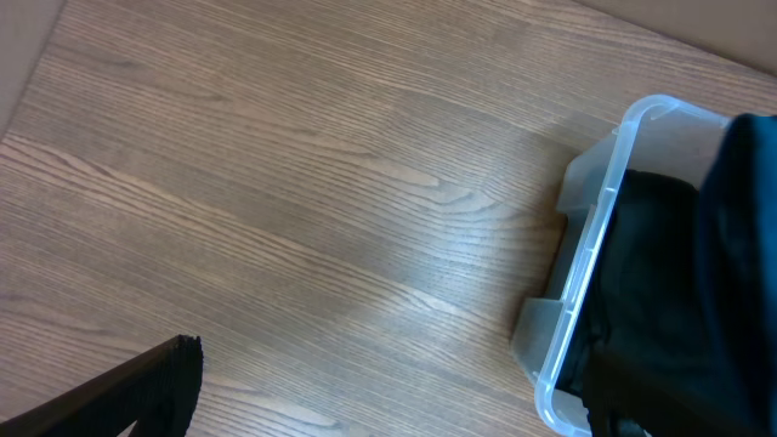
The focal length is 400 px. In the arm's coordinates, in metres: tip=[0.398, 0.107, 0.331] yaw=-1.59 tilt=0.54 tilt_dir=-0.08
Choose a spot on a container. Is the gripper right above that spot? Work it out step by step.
Container: at (668, 135)
Spot straight below the gripper: (377, 276)
Offset right in the image ≈ 0.254 m
Offset up in the image ≈ 0.131 m
Image right, in the arm's axes = (cos(yaw), sin(yaw)) = (cos(-1.59), sin(-1.59)) = (-0.019, -1.000)
Image up, in the arm's axes = (-sin(yaw), cos(yaw)) = (1.000, -0.019)
Move = offset right · image right + offset up · image up = 0.254 · (-0.019, -1.000) + 0.131 · (1.000, -0.019) = (0.126, -0.256) m
Goal = tip + move = (0.398, 0.107) + (0.126, -0.256) = (0.524, -0.149) m
Distance to move = √(0.126² + (-0.256)²) = 0.285 m
Lined up (within 0.02 m)? 0.285 ≥ 0.02, so no
